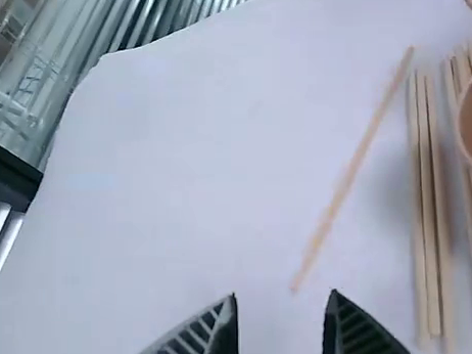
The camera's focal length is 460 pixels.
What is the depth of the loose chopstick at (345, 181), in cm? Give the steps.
True size: about 18.8 cm
Opposite edges: (292, 291), (412, 47)
Size in pixels = sqrt((412 - 292)^2 + (291 - 47)^2) = 272 px
Depth = focal length * true size / size in pixels = 460 * 18.8 / 272 = 31.8 cm
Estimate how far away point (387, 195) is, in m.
0.286
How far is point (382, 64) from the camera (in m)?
0.329
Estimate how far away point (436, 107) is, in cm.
29.6
